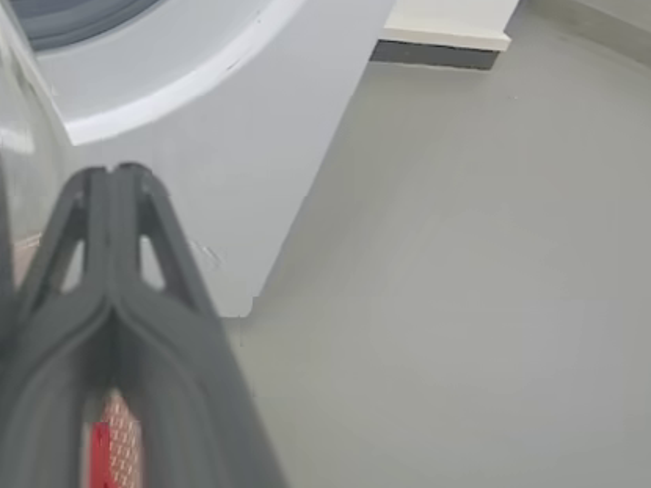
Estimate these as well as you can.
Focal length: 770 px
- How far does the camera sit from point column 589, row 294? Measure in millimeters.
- approx. 1094 mm
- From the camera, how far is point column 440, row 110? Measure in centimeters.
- approx. 132.9 cm
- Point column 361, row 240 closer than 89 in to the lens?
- yes
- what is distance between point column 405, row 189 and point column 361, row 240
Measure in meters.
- approx. 0.153 m
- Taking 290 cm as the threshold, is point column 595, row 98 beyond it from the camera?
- no
